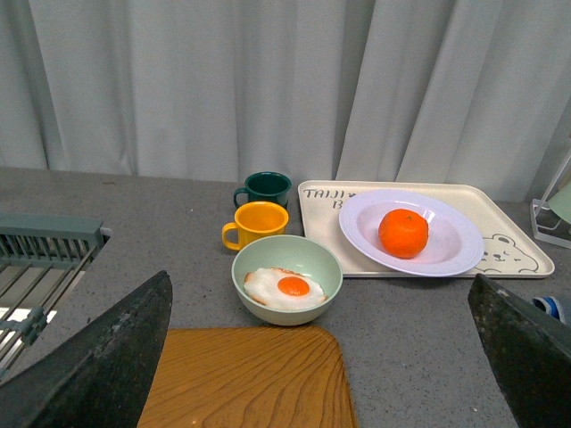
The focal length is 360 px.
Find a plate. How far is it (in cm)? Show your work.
Position in the image: (452, 251)
Endpoints: (341, 209), (481, 256)
Size in the image = √((481 - 341)² + (256 - 209)²) = 148 px
Physical size ≈ 22.2 cm
Distance = focal length × physical size / size in the image = 360 × 22.2 / 148 = 54.0 cm
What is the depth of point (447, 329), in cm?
43.9
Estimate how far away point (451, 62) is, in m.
0.58
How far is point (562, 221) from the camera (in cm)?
63.3
